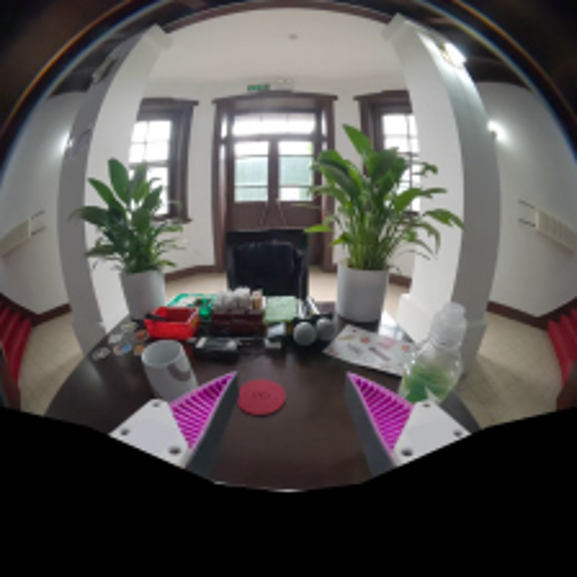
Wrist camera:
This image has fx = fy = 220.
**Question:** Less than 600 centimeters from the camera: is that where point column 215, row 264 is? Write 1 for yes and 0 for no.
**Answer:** 1

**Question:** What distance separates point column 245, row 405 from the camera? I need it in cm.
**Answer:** 34.6

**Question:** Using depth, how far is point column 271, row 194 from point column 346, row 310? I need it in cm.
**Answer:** 317.9

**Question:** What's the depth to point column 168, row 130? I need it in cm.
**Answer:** 257.0

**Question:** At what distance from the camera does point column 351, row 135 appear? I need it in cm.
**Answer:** 53.3

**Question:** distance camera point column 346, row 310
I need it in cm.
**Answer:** 64.6

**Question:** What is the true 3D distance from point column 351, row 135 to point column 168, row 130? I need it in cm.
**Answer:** 366.7

